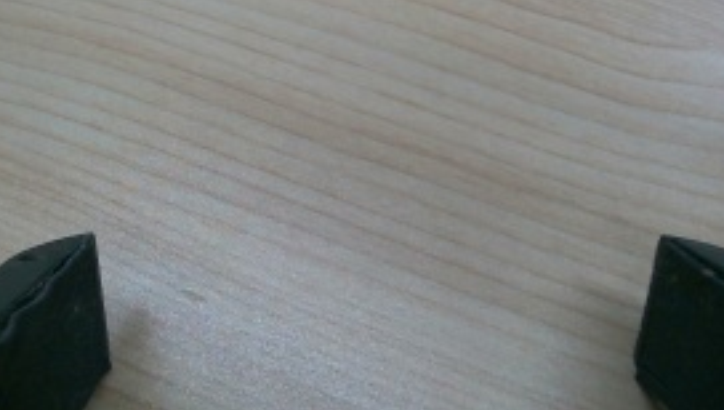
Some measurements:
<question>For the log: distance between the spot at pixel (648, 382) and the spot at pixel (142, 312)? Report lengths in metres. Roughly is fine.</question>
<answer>~0.08 m</answer>
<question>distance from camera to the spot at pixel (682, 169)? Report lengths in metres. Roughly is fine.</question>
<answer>~0.12 m</answer>
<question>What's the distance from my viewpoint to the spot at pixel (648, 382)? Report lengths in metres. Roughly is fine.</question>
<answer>~0.09 m</answer>
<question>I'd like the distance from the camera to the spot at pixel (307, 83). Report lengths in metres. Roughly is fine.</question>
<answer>~0.12 m</answer>
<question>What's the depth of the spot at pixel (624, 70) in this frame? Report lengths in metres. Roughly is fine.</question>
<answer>~0.13 m</answer>
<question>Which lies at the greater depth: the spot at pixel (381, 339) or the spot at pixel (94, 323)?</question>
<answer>the spot at pixel (381, 339)</answer>
